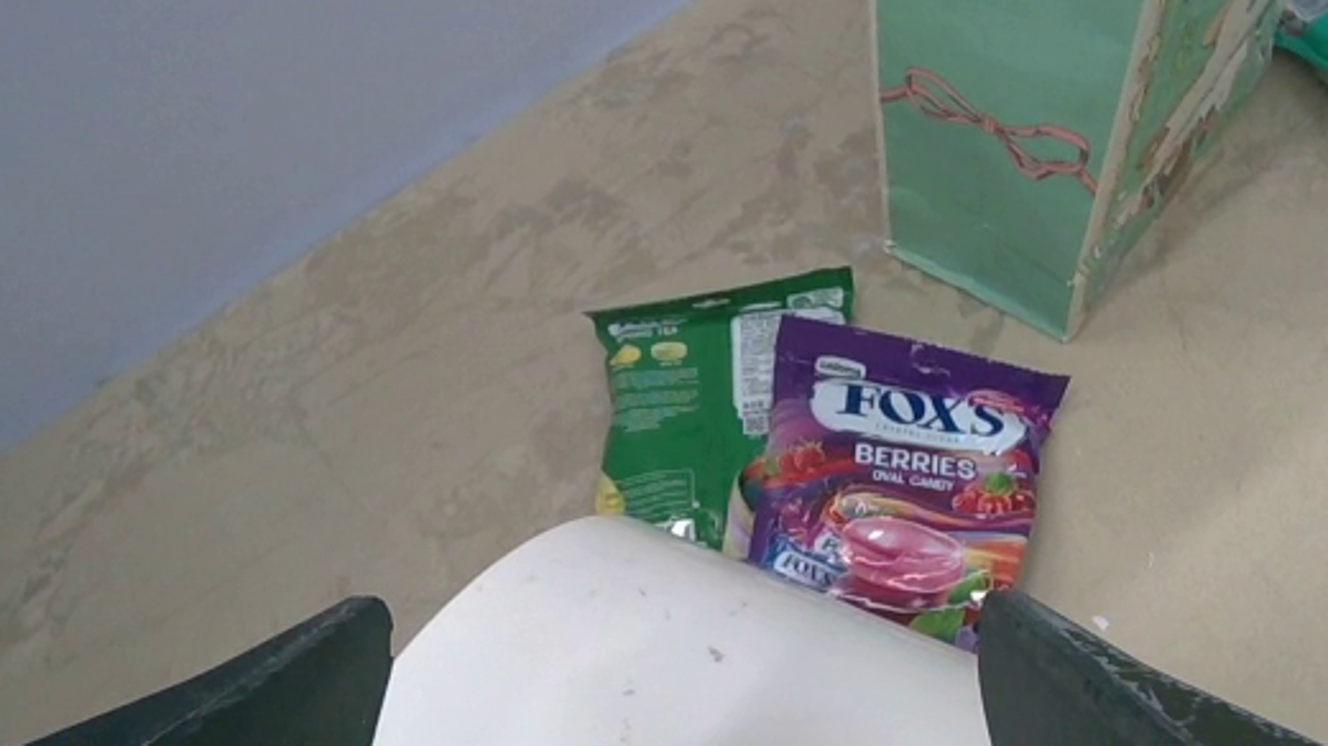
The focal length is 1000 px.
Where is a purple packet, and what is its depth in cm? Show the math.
Location: (890, 479)
Opposite edges: (764, 450), (1032, 515)
Span in pixels = sqrt((1032 - 764)^2 + (515 - 450)^2) = 276 px
True span: about 12.1 cm
Depth = focal length * true span / span in pixels = 1000 * 12.1 / 276 = 43.8 cm
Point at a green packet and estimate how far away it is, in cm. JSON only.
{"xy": [690, 361], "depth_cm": 50.1}
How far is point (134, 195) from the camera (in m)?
0.56
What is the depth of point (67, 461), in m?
0.59
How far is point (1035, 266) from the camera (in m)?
0.46
